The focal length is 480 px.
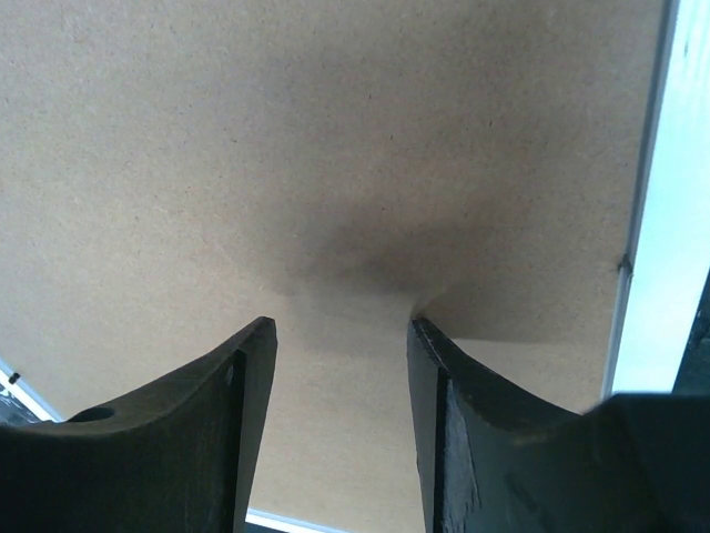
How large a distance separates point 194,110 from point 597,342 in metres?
0.133

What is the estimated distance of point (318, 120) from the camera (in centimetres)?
12.1

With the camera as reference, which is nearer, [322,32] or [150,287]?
[322,32]

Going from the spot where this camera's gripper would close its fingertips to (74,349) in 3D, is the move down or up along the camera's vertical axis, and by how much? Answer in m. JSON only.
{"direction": "down", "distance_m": 0.023}

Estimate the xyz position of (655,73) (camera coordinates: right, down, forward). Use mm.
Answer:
(59, -38, 93)

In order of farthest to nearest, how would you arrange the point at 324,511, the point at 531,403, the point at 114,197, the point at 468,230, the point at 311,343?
the point at 324,511
the point at 311,343
the point at 114,197
the point at 468,230
the point at 531,403

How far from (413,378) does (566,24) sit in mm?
90

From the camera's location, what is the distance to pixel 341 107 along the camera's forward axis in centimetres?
11.7

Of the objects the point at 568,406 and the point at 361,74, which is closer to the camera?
the point at 361,74

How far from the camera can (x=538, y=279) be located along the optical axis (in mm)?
133

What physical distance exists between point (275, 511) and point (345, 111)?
288 millimetres

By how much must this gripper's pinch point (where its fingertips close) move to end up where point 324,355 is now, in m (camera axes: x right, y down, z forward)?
(-0.007, 0.015, 0.036)

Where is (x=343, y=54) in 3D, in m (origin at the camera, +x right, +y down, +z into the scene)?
(-0.003, -0.048, 0.109)

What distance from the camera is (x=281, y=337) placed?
0.610 feet

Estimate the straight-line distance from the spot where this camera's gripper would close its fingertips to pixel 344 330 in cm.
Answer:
2.3

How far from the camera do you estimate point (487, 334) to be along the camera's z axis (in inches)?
6.04

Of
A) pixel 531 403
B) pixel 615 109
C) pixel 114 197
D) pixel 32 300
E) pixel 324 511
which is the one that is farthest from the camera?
pixel 324 511

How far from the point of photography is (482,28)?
9.7 cm

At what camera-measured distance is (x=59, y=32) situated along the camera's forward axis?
0.411 feet

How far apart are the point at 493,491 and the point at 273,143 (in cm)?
10.1

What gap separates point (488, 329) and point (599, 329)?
0.105 feet

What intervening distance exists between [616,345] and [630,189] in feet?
0.177

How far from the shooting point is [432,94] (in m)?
0.109

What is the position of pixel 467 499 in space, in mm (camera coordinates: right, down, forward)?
(17, 34, 70)

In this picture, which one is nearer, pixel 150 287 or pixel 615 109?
pixel 615 109

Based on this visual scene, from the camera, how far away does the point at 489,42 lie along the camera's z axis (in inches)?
3.87

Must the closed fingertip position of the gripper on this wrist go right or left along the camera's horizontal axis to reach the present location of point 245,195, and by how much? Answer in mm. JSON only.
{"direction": "left", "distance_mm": 27}
